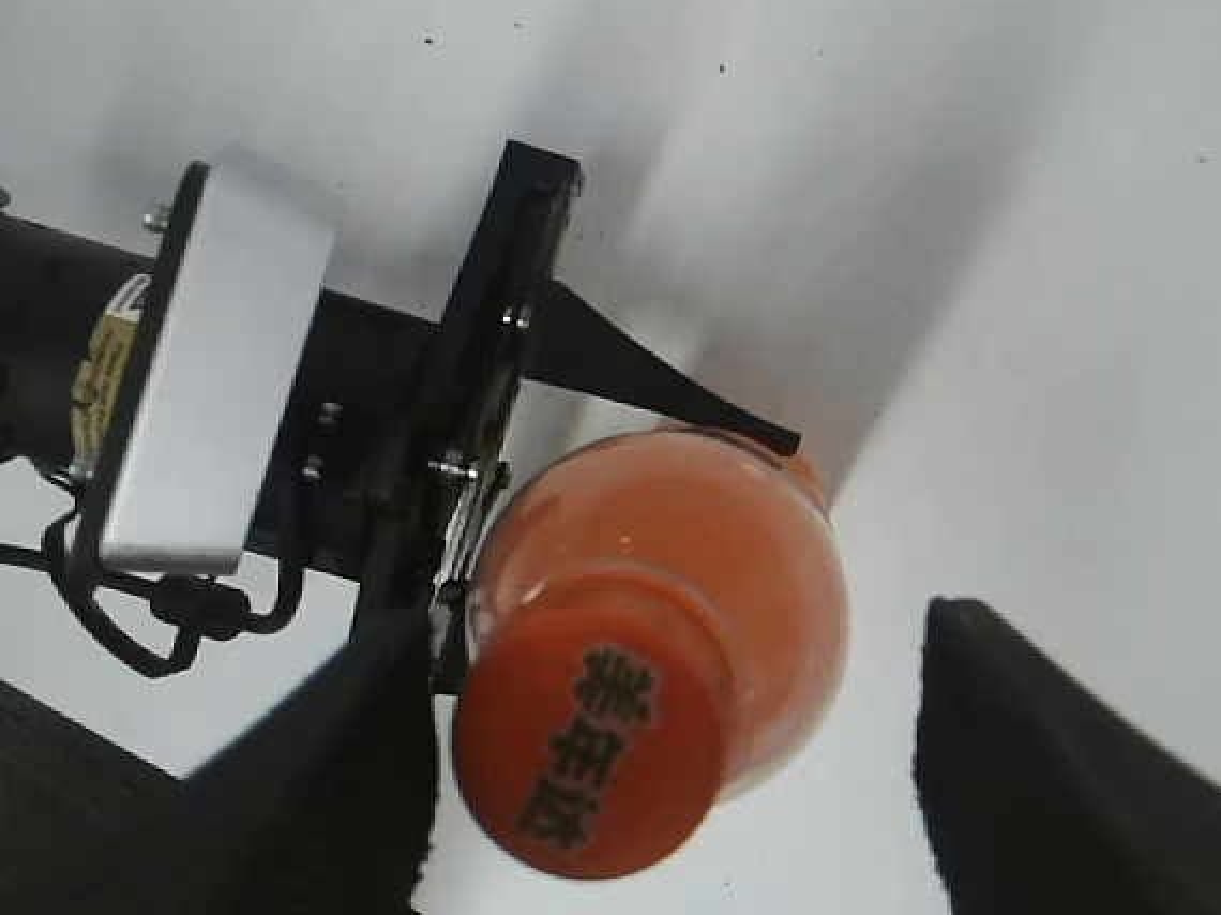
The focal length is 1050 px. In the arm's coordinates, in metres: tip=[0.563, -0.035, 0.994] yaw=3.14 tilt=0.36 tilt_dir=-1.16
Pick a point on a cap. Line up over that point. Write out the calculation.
Cap: at (594, 738)
Where the gripper would land: (680, 687)
Offset right in the image: about -0.006 m
Offset up in the image: about 0.001 m
Image right, in the arm's axes = (cos(yaw), sin(yaw)) = (cos(3.14), sin(3.14)) = (-1.000, 0.002)
Image up, in the arm's axes = (-sin(yaw), cos(yaw)) = (-0.002, -1.000)
Move = offset right * image right + offset up * image up = -0.006 * (-1.000, 0.002) + 0.001 * (-0.002, -1.000) = (0.006, -0.001) m
Target = tip + move = (0.563, -0.035) + (0.006, -0.001) = (0.569, -0.036) m
Length of the move = sqrt(0.006^2 + (-0.001)^2) = 0.006 m
Lined up before moving (within 0.02 m)? 0.006 < 0.02, so yes
